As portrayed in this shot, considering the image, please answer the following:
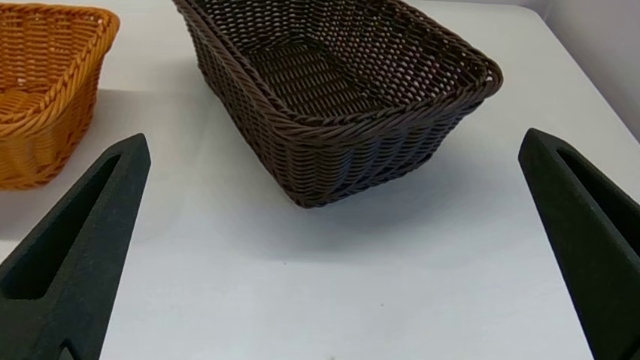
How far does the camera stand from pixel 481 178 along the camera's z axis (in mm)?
489

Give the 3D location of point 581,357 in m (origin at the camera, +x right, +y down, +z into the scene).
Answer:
(0.183, 0.124, 0.355)

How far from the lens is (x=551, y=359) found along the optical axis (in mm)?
352

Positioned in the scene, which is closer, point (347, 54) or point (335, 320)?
point (335, 320)

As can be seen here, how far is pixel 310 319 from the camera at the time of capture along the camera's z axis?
1.145 feet

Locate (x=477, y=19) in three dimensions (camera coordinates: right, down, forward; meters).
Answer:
(0.241, -0.246, 0.775)

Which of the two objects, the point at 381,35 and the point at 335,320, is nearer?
the point at 335,320

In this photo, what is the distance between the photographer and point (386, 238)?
41.5 cm

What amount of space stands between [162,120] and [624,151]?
49.7 cm

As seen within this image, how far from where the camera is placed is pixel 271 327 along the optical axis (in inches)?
13.37

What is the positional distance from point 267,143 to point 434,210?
16.3 centimetres

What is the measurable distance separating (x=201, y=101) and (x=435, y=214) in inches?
10.65

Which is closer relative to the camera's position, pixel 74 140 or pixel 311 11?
pixel 74 140

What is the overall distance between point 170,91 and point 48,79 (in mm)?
133

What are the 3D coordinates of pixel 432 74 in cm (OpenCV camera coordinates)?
(10.7, -10.1, 48.5)

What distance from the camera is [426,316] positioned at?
0.366m

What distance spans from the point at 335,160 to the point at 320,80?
204 mm

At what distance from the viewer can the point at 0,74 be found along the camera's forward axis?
1.559 ft

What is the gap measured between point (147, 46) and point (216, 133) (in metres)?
0.207

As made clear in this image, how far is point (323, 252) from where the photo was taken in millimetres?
394

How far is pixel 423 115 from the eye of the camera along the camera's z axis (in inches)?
14.61
